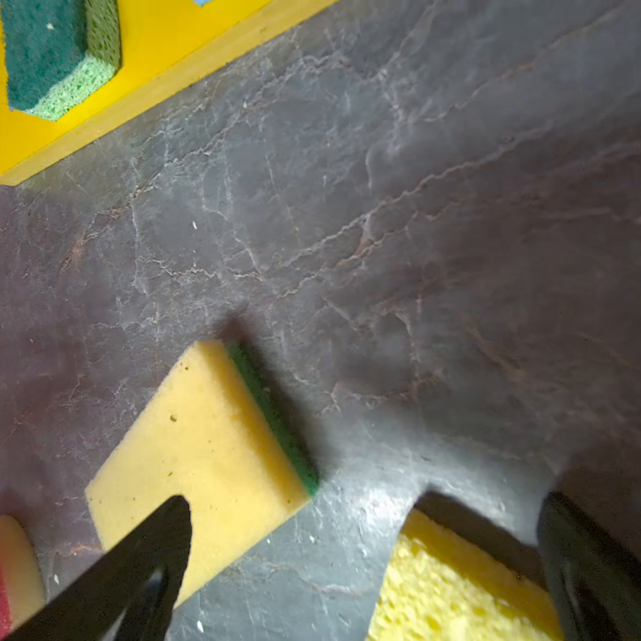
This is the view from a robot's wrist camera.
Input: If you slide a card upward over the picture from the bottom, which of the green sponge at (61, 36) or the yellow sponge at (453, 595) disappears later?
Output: the green sponge
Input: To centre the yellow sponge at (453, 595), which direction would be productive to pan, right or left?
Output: right
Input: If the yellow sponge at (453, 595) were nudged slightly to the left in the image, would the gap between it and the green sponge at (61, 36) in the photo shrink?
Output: yes
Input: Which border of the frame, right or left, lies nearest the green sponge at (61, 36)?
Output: left
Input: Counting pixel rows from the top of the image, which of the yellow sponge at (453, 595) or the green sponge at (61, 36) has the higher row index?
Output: the yellow sponge
